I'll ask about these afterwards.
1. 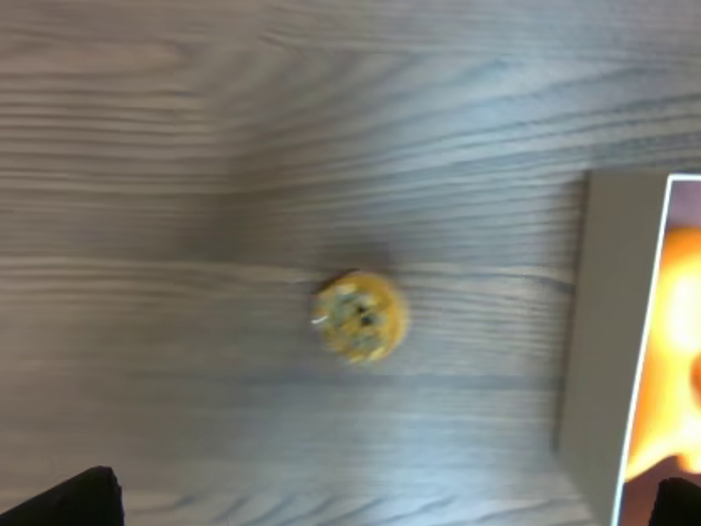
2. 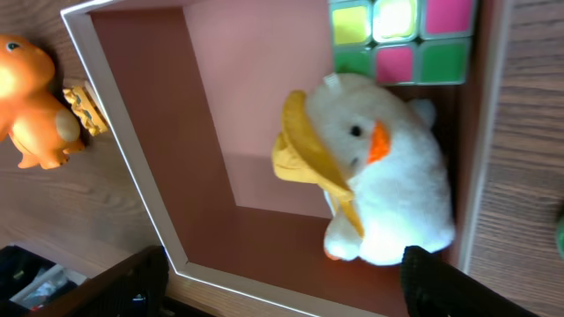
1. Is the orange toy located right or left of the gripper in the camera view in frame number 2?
left
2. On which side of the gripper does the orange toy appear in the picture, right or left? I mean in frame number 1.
right
